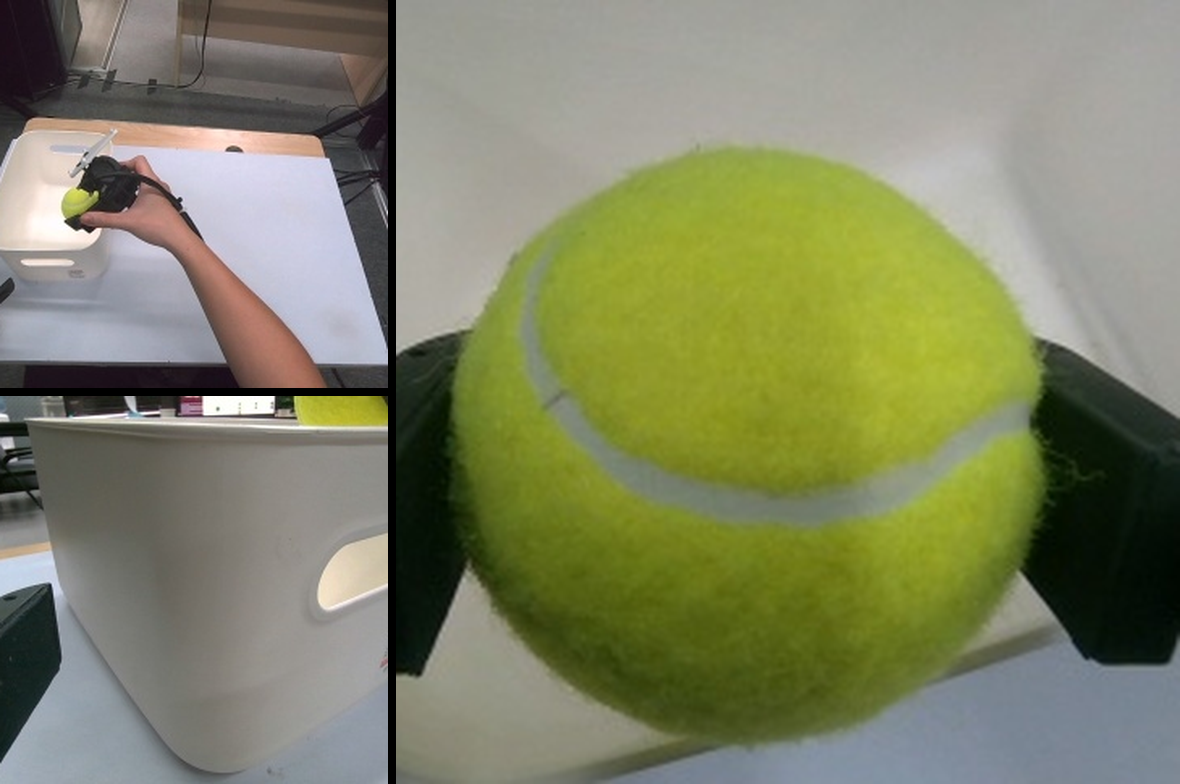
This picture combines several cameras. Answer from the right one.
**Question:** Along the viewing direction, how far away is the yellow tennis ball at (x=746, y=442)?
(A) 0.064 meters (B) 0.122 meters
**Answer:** A

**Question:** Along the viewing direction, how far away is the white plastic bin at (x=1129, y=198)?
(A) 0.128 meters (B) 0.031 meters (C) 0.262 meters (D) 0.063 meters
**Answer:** C

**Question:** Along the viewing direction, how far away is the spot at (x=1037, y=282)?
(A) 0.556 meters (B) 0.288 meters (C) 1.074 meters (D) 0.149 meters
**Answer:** B

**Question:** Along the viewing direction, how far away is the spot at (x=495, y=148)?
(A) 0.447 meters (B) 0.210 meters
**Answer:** B

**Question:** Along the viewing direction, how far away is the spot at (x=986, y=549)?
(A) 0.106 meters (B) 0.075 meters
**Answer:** B

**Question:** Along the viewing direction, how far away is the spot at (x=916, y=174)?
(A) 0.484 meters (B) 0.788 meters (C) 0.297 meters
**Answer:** C

